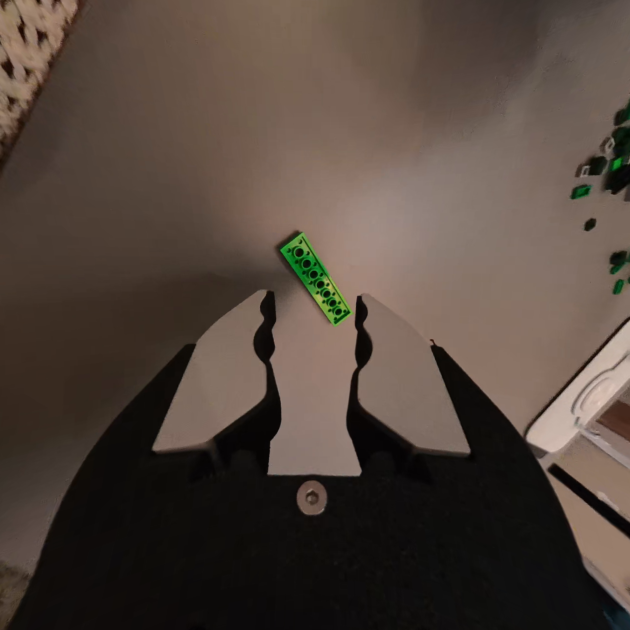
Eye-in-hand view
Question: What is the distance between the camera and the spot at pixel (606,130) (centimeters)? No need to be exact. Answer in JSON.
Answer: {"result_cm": 20}

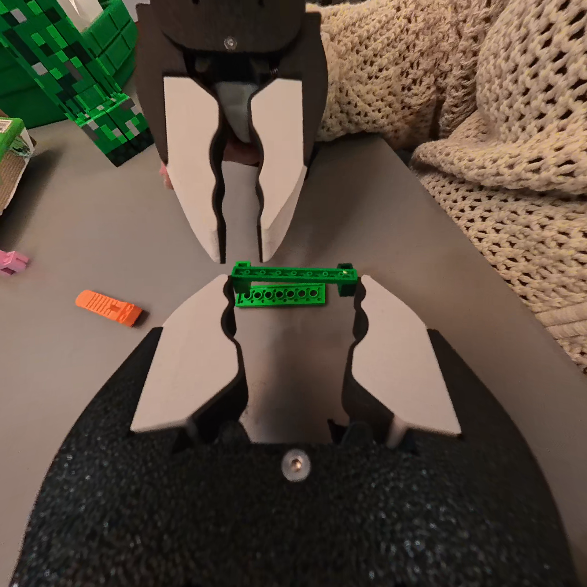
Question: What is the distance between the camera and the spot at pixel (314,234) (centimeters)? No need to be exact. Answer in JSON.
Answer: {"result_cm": 20}

